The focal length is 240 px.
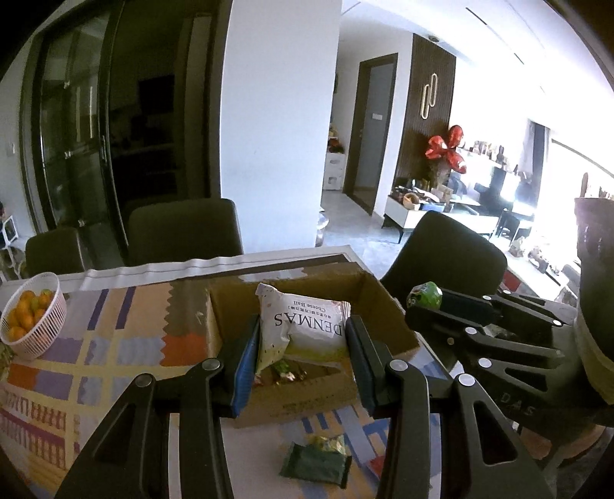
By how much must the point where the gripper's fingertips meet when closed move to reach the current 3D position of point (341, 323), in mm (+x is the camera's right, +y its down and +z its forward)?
(19, -4, -16)

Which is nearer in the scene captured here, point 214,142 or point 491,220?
point 214,142

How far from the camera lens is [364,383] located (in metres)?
0.08

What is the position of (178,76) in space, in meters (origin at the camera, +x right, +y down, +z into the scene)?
(-0.746, -1.099, 0.926)

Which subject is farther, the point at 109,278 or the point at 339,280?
the point at 109,278

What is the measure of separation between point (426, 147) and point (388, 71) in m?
1.15

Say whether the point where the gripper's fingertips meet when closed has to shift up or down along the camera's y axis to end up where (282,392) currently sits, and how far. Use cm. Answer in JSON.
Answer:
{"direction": "down", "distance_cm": 8.9}

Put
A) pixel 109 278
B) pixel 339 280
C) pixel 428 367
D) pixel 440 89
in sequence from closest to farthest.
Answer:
1. pixel 339 280
2. pixel 428 367
3. pixel 109 278
4. pixel 440 89

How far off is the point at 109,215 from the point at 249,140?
1.06 meters

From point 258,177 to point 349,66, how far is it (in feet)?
9.92

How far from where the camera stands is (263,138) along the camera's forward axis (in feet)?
3.69

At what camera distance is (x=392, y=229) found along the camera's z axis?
2640mm

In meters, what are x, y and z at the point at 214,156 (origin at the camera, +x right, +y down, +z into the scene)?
(-0.478, -0.555, 1.105)

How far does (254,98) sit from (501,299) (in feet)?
4.19

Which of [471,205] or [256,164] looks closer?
[256,164]

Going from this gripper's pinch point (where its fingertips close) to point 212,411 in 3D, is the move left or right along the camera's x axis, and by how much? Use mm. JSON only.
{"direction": "left", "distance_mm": 28}

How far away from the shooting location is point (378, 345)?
9.5 cm

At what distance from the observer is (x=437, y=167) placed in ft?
7.16

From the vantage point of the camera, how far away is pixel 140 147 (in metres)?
1.08

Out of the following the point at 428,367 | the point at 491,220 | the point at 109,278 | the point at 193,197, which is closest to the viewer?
the point at 428,367

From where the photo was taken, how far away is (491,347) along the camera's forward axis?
82 millimetres

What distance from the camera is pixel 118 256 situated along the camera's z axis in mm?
1338

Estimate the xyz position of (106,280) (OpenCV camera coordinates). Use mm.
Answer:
(-536, 51, 471)

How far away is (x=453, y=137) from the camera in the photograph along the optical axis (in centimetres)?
202.8

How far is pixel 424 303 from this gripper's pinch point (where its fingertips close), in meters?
0.08

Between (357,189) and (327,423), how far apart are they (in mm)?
3581

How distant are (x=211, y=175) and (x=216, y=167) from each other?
0.168ft
